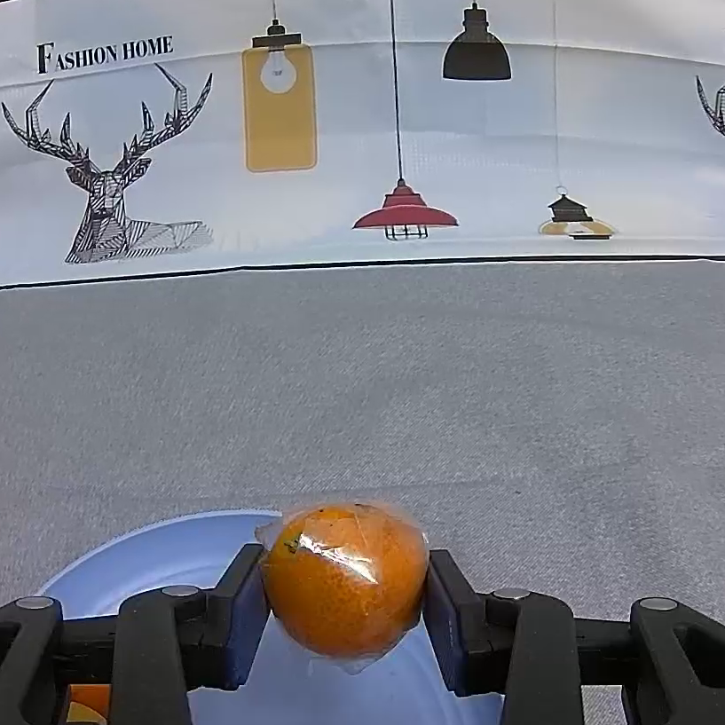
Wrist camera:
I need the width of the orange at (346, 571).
approximately 3.0 centimeters
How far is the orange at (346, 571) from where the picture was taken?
approximately 12.1 centimeters
